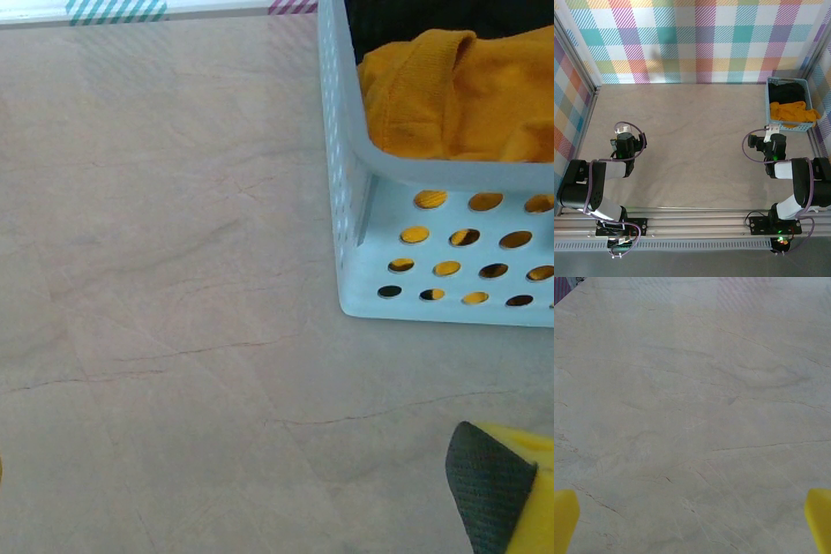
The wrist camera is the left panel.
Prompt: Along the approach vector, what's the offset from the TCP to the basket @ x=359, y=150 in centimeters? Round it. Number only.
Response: 6

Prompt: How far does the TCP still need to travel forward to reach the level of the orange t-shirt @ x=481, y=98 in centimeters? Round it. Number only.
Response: 12

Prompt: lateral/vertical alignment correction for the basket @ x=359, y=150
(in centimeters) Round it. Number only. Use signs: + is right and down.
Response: [4, -5]

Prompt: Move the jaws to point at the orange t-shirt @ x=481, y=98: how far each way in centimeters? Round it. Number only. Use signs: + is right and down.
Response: [10, -6]

